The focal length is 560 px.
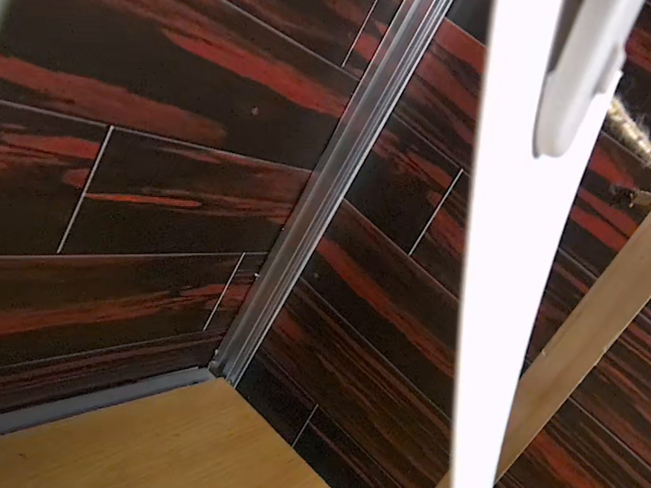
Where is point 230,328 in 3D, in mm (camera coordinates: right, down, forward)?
(-112, 104, 735)

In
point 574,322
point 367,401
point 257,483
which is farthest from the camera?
point 367,401

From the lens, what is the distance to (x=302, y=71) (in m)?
0.56

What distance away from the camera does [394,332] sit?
0.64 meters

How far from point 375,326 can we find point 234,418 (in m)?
0.19

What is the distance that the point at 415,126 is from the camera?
630 millimetres

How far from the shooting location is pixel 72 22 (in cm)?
39.4

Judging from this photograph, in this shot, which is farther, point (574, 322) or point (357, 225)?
point (357, 225)

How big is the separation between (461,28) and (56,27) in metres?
0.38

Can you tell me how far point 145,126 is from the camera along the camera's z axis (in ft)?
1.56

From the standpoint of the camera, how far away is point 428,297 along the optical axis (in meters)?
0.62

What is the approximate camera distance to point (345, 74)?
0.61 m

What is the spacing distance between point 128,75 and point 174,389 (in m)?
0.34

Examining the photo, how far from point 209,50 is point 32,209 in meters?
0.17

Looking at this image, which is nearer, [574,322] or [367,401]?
[574,322]

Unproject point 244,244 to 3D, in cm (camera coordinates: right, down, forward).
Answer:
(-8.2, 0.4, 65.5)

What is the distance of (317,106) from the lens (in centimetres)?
60.4

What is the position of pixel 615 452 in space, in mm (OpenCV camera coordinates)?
(297, 199, 508)

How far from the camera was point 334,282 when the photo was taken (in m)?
0.68

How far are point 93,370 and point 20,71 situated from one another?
0.30 metres

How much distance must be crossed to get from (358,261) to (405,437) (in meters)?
0.20

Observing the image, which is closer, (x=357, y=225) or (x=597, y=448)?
(x=597, y=448)

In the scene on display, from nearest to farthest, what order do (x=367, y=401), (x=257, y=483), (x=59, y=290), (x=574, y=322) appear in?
(x=574, y=322), (x=59, y=290), (x=257, y=483), (x=367, y=401)
